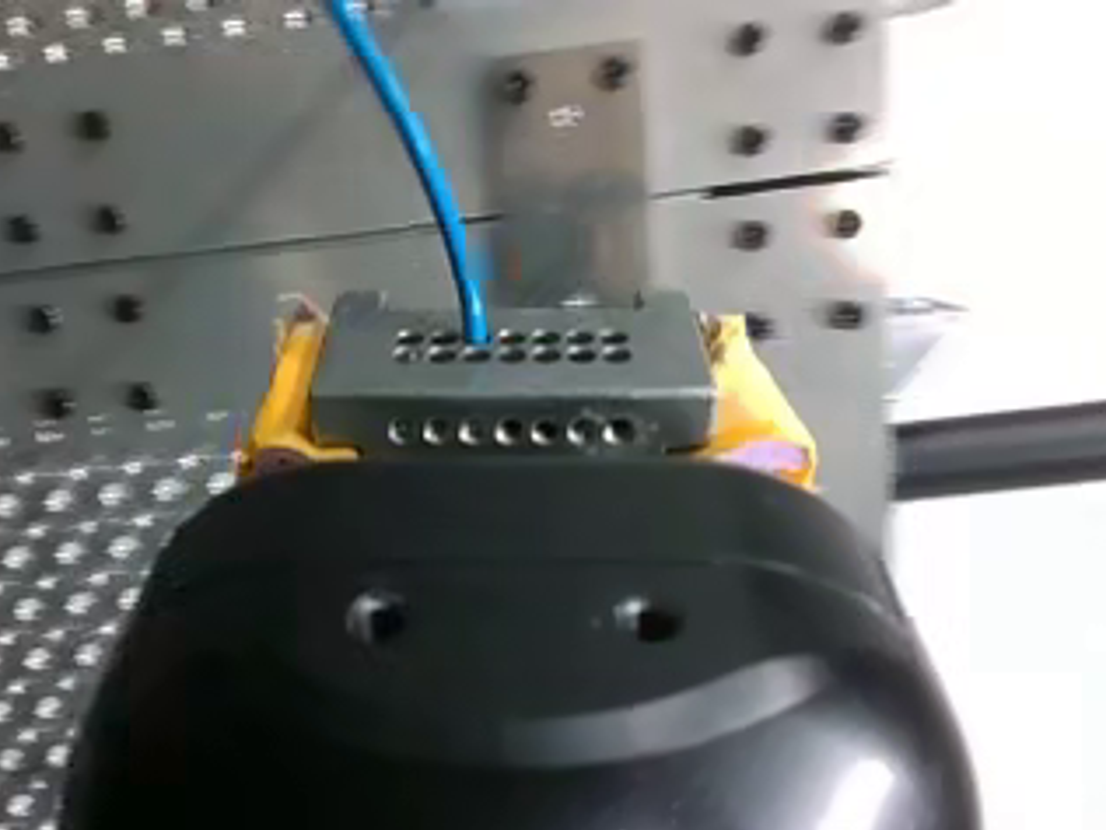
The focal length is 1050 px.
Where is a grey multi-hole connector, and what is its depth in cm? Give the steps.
Pixel: (586, 383)
Endpoints: (316, 372), (708, 372)
Apparent size = 708 - 316 = 392 px
Real size ≈ 4.3 cm
Distance = focal length × real size / apparent size = 1050 × 4.3 / 392 = 11.5 cm
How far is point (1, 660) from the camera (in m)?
0.399
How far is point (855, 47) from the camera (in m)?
0.330
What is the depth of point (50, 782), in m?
0.410
